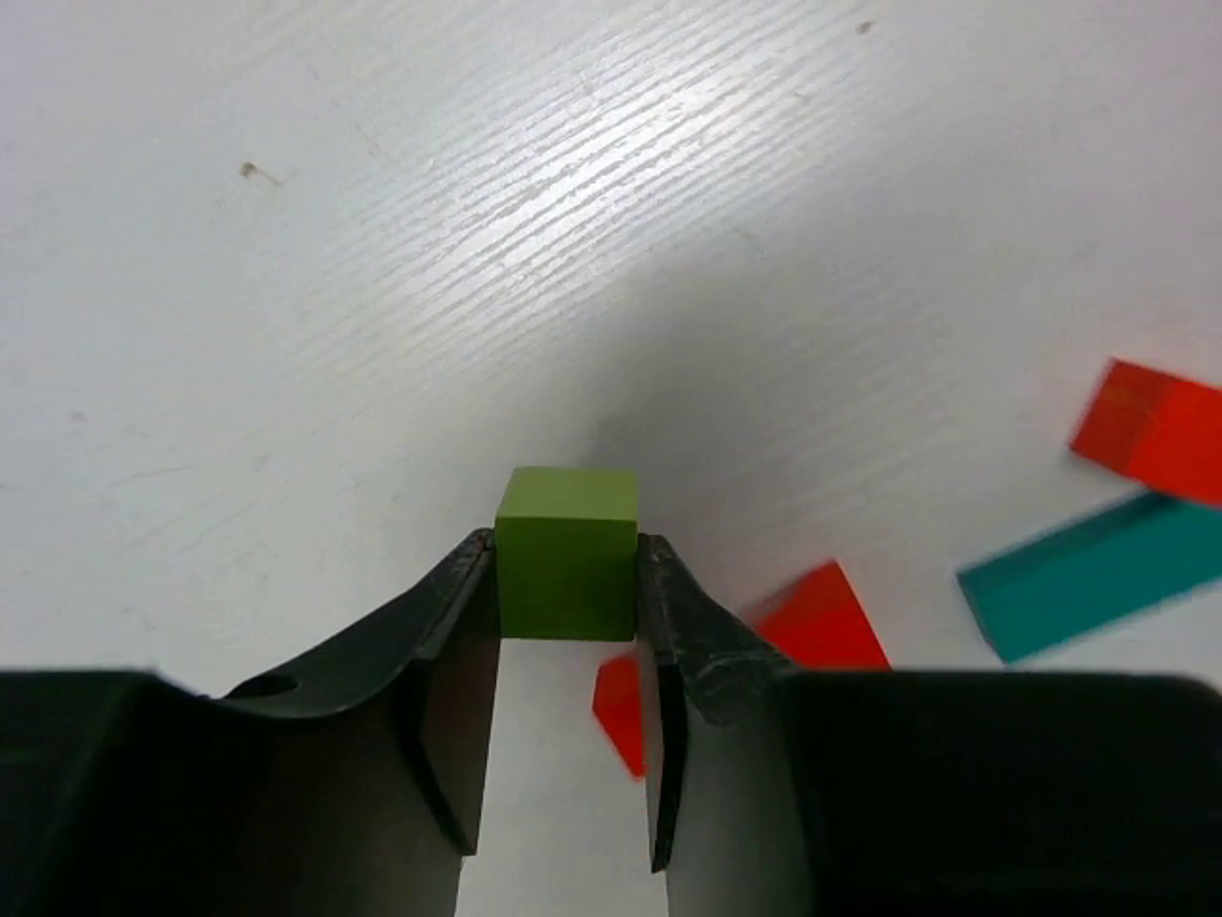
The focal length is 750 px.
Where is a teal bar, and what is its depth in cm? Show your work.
Position in the image: (1148, 549)
Edge pixels: (1079, 522), (1119, 617)
Apparent span = sqrt((1119 - 1079)^2 + (617 - 522)^2) = 103 px
Physical span ≈ 2.6 cm
Depth = focal length * physical span / apparent span = 750 * 2.6 / 103 = 18.9 cm
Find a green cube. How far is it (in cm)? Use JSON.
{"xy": [566, 520], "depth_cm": 13.0}
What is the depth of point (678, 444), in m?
0.200
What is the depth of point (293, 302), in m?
0.198
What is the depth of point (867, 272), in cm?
18.3
